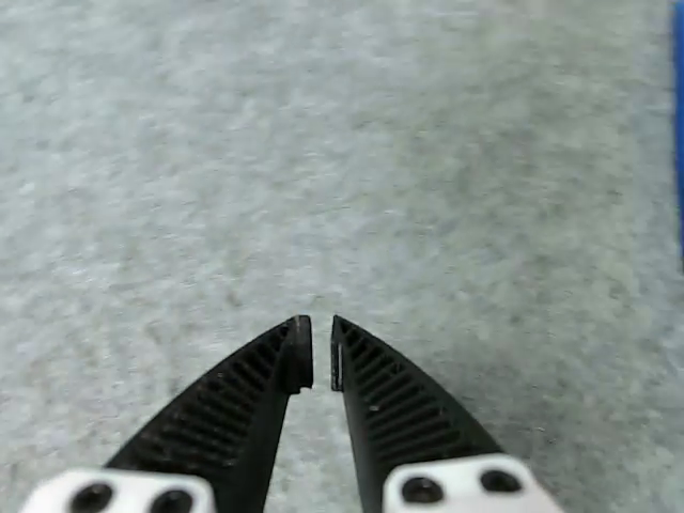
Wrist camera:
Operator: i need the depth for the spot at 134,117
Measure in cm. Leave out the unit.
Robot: 21.1
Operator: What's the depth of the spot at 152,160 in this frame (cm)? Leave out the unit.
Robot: 21.2
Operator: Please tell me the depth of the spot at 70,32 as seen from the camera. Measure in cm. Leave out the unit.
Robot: 21.1
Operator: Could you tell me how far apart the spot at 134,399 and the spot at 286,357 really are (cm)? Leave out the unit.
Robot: 14.0
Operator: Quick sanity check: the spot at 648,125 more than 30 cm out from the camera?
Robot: Nope.
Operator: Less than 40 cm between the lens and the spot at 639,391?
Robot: Yep.
